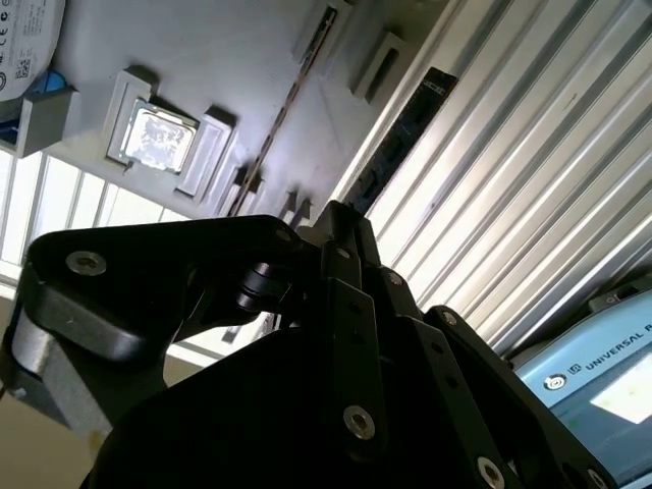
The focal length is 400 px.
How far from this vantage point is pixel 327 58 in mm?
221

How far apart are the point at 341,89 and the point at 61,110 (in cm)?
15.7

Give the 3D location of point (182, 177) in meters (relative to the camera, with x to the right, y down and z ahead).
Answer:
(-0.087, -0.040, 0.246)

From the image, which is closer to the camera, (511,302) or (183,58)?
(183,58)

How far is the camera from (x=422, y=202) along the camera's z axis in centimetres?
27.2

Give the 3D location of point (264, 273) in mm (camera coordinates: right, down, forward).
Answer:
(-15, 8, 102)

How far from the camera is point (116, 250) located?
7.8 centimetres

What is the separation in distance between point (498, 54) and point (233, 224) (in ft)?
0.662

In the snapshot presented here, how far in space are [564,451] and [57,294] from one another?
99mm

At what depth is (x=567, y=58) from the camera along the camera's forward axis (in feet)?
0.749

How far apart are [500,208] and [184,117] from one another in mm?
211

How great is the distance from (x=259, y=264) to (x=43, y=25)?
0.186 m

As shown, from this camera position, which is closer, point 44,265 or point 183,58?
point 44,265

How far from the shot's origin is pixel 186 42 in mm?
215

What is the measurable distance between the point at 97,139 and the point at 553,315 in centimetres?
35.4

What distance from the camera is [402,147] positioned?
0.142 m

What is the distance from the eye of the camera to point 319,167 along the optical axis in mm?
252

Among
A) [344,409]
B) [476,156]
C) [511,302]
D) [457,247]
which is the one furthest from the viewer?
[511,302]

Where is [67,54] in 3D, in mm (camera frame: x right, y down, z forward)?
(-139, -103, 216)

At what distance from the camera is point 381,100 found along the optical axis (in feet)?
0.751

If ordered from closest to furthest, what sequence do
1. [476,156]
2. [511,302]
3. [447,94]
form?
1. [447,94]
2. [476,156]
3. [511,302]

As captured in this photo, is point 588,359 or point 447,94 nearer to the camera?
point 447,94

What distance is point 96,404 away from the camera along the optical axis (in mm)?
63
